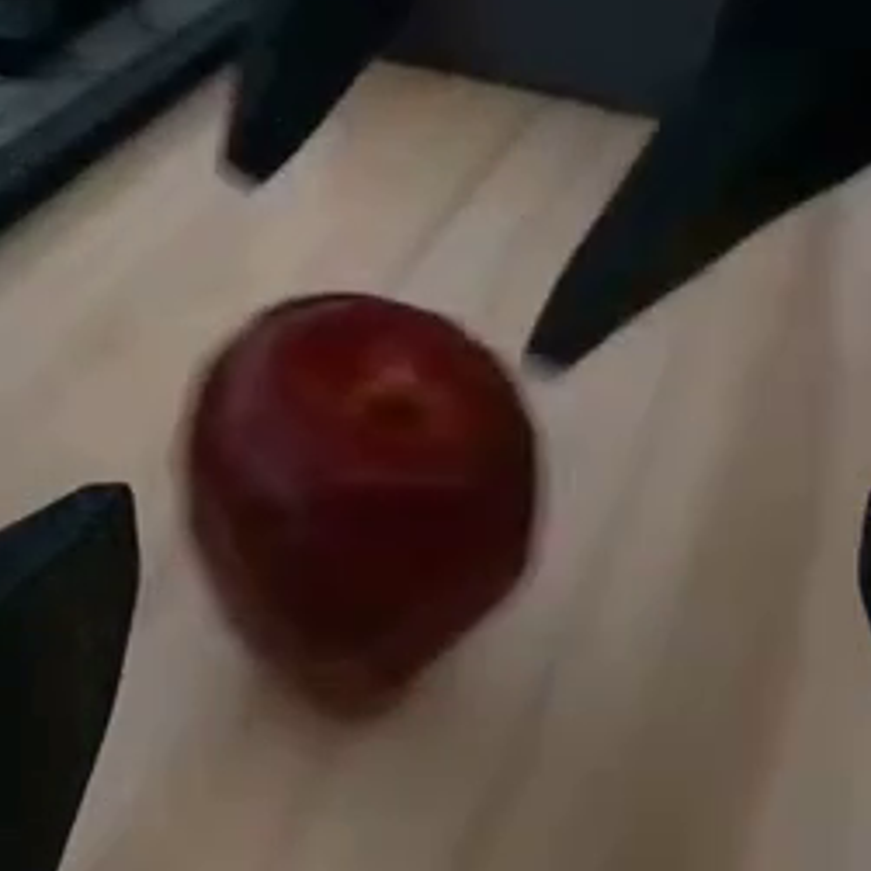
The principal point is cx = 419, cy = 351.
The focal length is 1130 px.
Query: x, y, z in metres of the apple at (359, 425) relative to the camera (x right, y down, z forward)?
Result: [-0.010, 0.013, 0.201]
